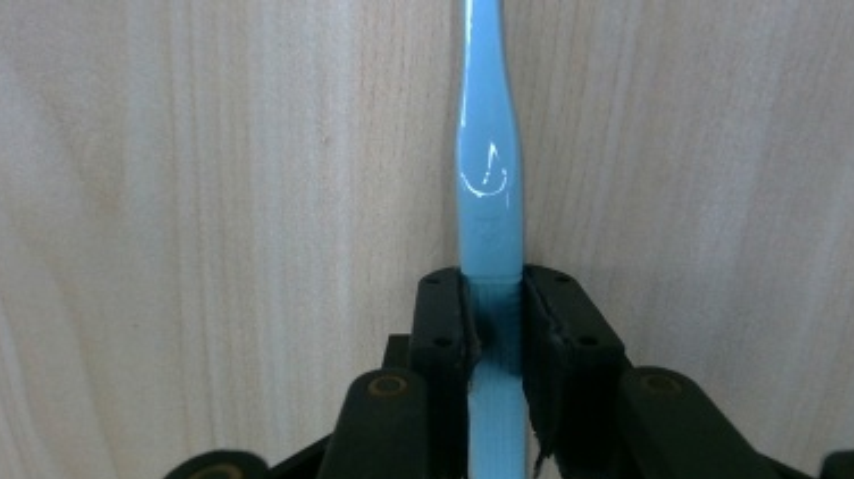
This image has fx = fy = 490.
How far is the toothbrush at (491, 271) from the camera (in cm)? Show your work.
True size ~ 1.1 cm
Opposite edges: (461, 273), (520, 271)
Size in pixels = sqrt((520 - 461)**2 + (273 - 271)**2) = 59 px
Depth = focal length * true size / size in pixels = 490 * 1.1 / 59 = 9.1 cm
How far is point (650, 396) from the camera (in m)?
0.064
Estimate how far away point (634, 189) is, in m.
0.100
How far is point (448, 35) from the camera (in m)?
0.092
